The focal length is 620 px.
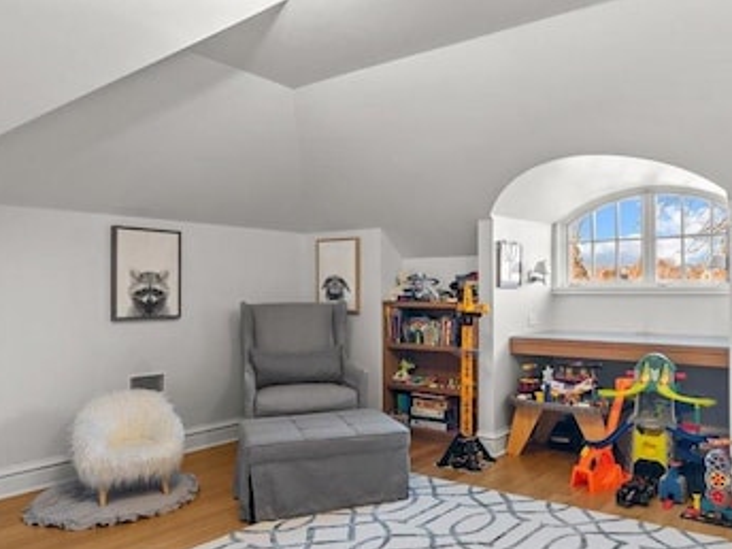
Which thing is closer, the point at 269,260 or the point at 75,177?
the point at 75,177

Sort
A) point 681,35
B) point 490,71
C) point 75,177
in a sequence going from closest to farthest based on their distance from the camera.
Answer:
point 681,35
point 490,71
point 75,177

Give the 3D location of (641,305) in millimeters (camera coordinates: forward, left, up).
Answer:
(4180, -1969, -219)

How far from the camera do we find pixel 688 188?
159 inches

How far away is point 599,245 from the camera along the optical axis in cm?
454

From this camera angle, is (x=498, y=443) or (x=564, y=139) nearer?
(x=564, y=139)

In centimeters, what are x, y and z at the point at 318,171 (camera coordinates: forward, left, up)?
(471, 32, 76)

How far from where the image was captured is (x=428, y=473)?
12.9ft

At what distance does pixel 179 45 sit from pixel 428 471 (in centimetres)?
278

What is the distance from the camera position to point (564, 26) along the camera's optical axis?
2799 mm

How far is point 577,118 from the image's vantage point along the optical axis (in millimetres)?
3270

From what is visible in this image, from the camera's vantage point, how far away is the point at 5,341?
398 centimetres

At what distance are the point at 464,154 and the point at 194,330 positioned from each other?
2387mm

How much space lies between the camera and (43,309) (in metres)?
4.12

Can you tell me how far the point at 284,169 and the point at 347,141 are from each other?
0.63 meters

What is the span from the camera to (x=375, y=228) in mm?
5025

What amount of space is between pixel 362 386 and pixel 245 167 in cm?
173

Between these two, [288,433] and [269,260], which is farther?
[269,260]

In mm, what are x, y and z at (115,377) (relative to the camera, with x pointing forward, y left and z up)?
(4425, 1604, -683)

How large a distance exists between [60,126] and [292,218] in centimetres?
193

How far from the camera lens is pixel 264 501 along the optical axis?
10.6ft

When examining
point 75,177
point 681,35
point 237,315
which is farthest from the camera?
point 237,315

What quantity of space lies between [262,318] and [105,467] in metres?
1.46
